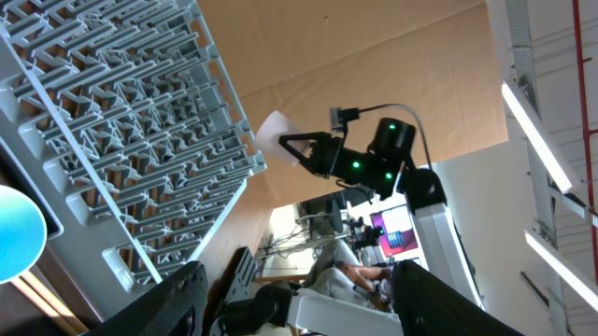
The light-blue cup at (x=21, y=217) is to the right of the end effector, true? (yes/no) no
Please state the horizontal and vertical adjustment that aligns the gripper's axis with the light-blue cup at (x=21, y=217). left: 23.2cm / down: 7.5cm
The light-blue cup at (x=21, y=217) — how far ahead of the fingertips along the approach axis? 13.5cm
